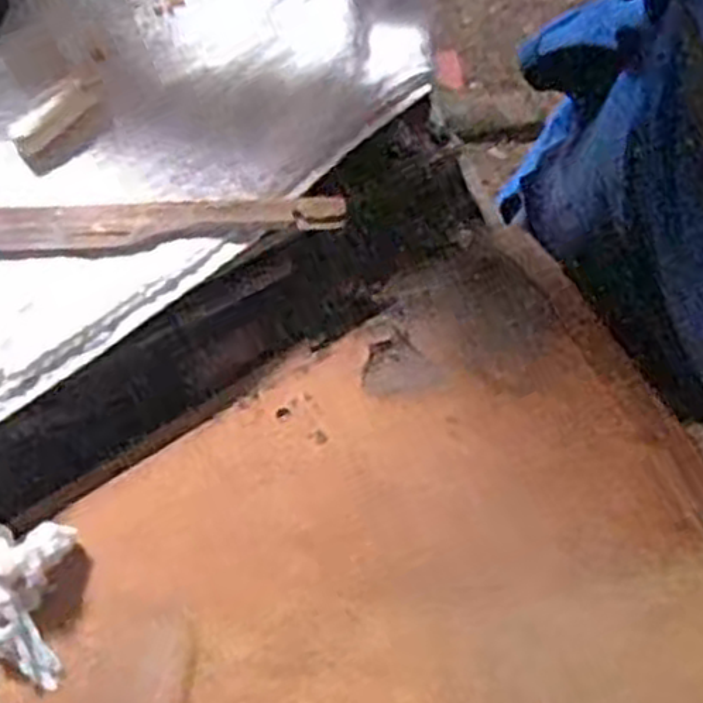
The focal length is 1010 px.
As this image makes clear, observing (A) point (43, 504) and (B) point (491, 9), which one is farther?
(B) point (491, 9)

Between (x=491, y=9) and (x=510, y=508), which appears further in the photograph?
(x=491, y=9)

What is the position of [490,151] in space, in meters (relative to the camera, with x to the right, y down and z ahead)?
(0.202, -0.291, 1.483)

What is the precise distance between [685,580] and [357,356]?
207 millimetres

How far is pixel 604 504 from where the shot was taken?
537mm

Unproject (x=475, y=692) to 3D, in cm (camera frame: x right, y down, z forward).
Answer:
(6.3, 17.3, 51.3)

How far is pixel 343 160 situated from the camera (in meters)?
0.552

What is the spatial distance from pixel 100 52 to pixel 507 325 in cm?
27.1

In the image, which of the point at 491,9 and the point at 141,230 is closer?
the point at 141,230

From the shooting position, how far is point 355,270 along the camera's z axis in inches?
22.21

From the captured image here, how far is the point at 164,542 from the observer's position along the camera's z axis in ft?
1.721

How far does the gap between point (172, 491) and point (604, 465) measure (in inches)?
9.05

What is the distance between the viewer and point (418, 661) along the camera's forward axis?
51.5 cm

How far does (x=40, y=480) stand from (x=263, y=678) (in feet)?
0.515

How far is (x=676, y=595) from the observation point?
526 mm

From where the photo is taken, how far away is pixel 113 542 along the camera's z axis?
1.719ft

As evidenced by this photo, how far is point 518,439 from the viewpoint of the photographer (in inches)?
21.36

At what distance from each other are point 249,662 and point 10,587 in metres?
0.126

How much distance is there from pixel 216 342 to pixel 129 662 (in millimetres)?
174

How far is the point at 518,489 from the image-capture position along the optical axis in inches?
21.13

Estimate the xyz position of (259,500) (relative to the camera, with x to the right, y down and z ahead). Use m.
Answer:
(-0.049, 0.079, 0.531)
